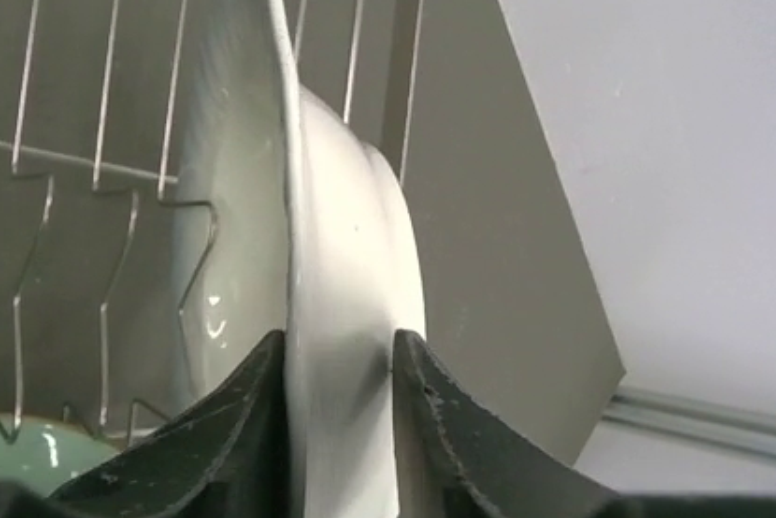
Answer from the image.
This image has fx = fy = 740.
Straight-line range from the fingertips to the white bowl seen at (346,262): 2.1 cm.
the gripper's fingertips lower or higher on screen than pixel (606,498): Higher.
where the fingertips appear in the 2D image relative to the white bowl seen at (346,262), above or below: Below.
